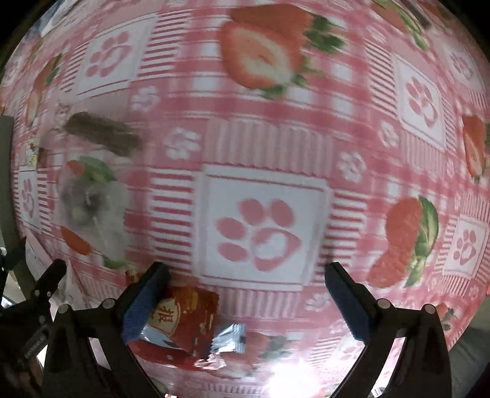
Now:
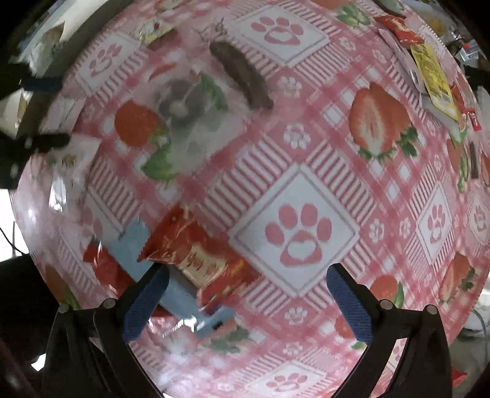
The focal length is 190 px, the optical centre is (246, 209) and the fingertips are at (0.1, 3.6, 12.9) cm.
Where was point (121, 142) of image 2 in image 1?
[80, 255]
